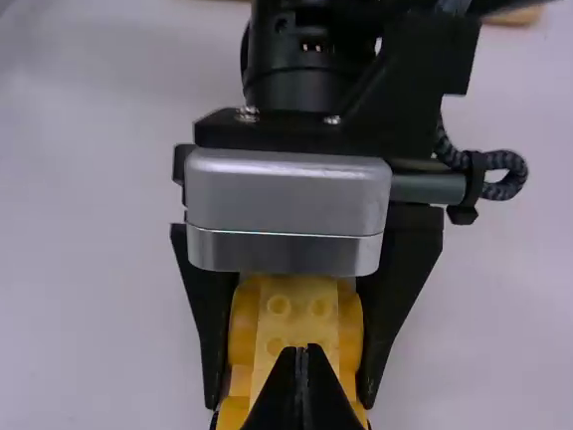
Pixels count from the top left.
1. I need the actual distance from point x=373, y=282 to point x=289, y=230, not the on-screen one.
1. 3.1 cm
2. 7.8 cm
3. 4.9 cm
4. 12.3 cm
2
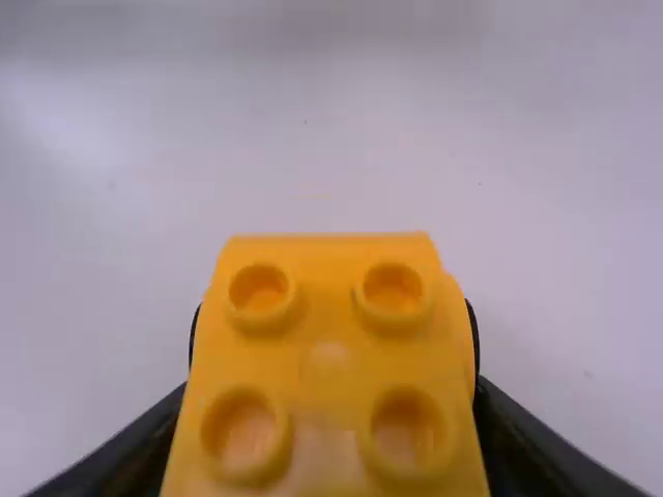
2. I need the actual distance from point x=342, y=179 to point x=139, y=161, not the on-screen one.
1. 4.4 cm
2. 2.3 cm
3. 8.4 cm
3
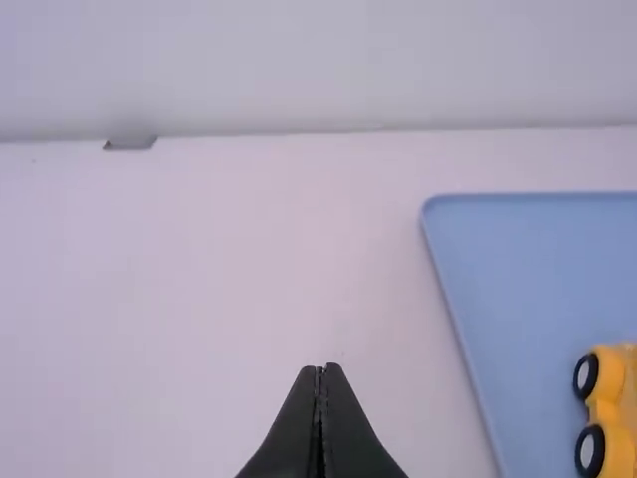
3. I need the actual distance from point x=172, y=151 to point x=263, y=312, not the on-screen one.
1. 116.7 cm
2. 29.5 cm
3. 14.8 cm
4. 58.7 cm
2
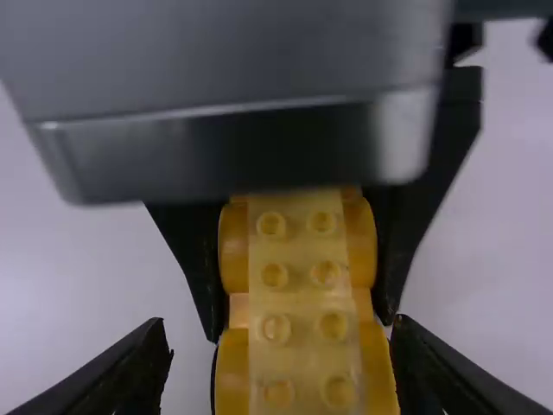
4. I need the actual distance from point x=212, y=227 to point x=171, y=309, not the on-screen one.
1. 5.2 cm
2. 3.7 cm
1
